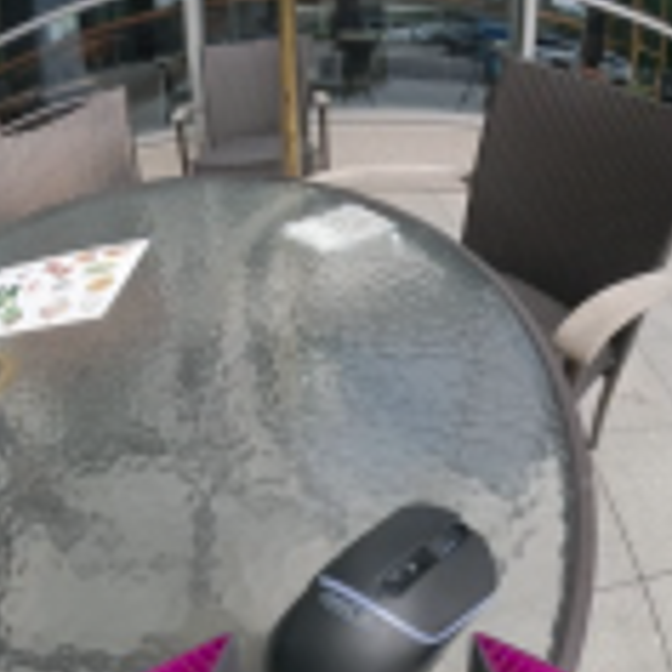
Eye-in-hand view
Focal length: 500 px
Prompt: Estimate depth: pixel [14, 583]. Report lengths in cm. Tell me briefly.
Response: The distance between the lens and pixel [14, 583] is 20.7 cm.

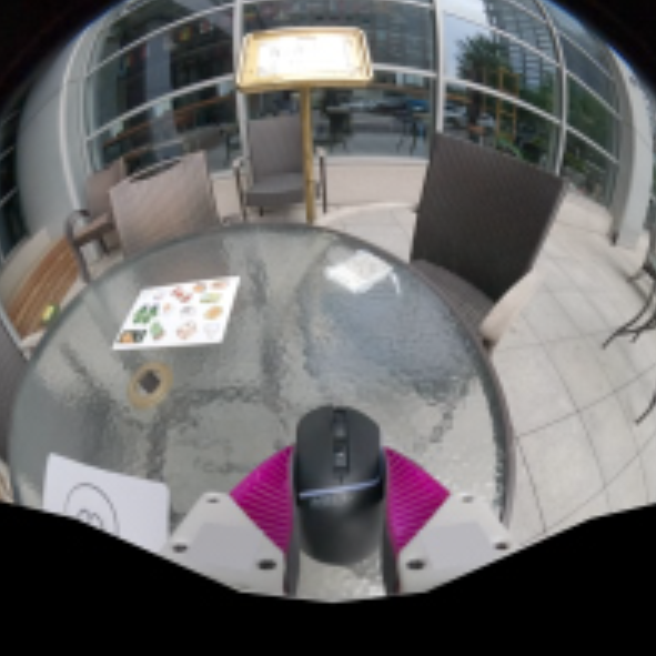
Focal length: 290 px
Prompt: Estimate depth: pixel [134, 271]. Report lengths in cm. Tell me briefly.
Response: The distance between the lens and pixel [134, 271] is 55.6 cm.

